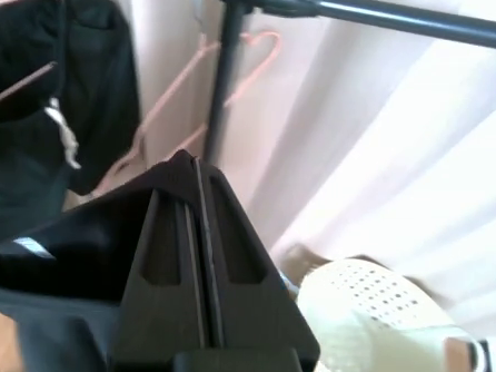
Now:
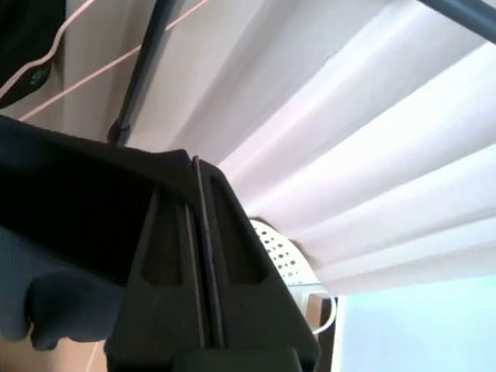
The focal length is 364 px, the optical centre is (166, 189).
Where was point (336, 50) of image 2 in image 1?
[397, 85]
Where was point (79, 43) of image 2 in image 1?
[155, 126]
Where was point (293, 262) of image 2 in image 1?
[414, 301]
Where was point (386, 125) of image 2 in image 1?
[479, 142]
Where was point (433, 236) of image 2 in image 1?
out of view
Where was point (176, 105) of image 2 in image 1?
[250, 160]
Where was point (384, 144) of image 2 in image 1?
[484, 162]
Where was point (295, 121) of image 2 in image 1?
[374, 156]
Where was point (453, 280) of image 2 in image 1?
out of view
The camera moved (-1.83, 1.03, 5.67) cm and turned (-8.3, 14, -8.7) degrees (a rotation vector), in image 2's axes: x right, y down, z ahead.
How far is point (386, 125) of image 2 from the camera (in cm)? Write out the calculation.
Match in image 1: (479, 142)
Lens distortion: small
Corrected for the turn = (479, 142) rotated by (8.3, -14, 8.7) degrees = (360, 134)
Shift in x = 360 − 386 = -26 px
Pixels from centre = 360 − 166 = 194 px
Depth = (focal length × move right − pixels from centre × move ahead) ÷ shift = (364 × (-1.83) − 194 × 5.67) ÷ (-26) = (-666.12 − 1099.98) ÷ (-26) = -1766.1 ÷ (-26) = 67.9 cm
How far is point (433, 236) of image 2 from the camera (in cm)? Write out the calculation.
Match in image 1: out of view, so can't triangulate
Depth ≈ 90.3 cm
